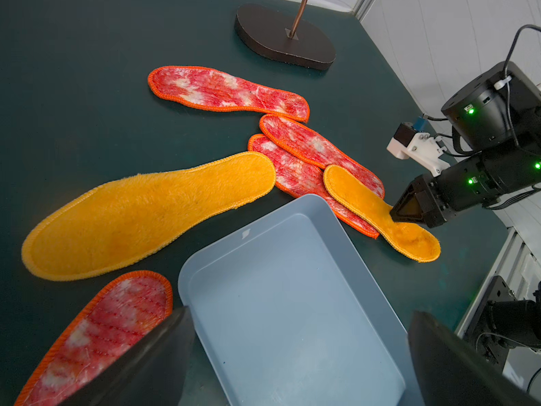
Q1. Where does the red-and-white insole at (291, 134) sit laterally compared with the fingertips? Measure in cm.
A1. Left: 1.7 centimeters

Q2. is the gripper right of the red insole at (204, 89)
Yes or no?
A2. Yes

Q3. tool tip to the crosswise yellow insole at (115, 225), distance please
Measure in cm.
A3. 21.4 centimeters

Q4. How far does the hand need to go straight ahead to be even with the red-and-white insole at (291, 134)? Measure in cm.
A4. 29.3 centimeters

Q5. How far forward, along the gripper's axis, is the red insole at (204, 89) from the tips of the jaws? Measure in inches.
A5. 11.4 inches

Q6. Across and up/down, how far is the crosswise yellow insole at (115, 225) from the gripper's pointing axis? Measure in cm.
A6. Left: 17.5 centimeters, down: 3.4 centimeters

